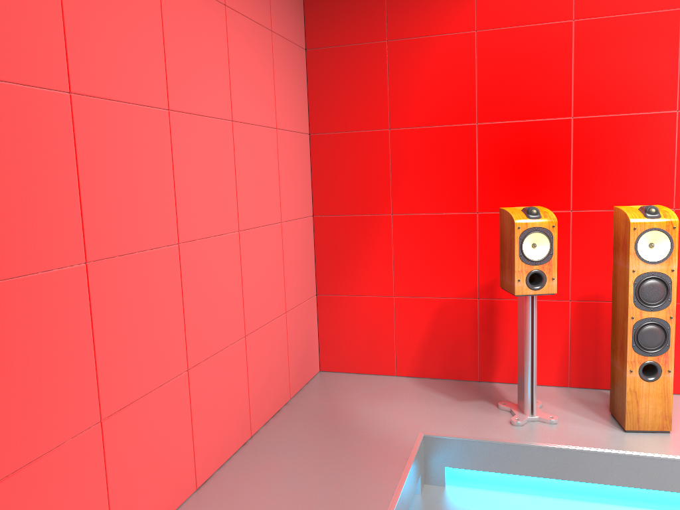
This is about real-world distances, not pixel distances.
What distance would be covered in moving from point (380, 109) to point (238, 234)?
1271mm

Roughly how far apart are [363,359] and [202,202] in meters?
1.70

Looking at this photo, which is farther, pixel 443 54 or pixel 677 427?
pixel 443 54

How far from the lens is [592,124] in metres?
3.12

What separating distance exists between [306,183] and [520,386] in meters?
1.67

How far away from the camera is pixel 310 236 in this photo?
143 inches

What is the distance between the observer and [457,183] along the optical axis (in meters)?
3.37

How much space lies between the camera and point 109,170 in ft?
6.14

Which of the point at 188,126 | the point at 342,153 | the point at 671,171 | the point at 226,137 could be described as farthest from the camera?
the point at 342,153

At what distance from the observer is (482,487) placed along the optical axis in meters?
2.78

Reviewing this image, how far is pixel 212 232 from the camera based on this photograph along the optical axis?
2.49 meters

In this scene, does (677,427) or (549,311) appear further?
(549,311)

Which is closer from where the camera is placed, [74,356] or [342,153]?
[74,356]

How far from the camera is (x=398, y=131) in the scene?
3.43 meters

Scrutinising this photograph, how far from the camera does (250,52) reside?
283cm

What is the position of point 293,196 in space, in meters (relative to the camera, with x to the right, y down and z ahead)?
(-0.26, -0.33, 3.36)

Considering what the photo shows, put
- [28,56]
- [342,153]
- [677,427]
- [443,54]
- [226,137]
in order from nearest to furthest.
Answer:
[28,56], [226,137], [677,427], [443,54], [342,153]

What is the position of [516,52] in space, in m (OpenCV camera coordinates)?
(0.95, -1.09, 3.19)

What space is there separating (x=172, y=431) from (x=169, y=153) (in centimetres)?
104

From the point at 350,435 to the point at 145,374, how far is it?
1153mm

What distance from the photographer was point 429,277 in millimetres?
3496

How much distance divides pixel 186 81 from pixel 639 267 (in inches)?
82.8

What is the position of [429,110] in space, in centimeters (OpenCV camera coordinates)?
(51, -83, 336)
